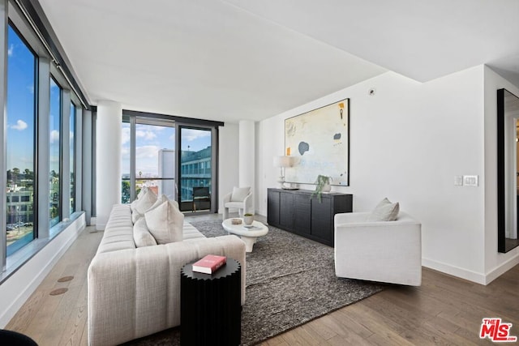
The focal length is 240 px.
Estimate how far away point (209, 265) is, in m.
1.58
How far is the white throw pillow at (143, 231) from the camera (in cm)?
187.2
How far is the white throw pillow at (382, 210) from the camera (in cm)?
259.6
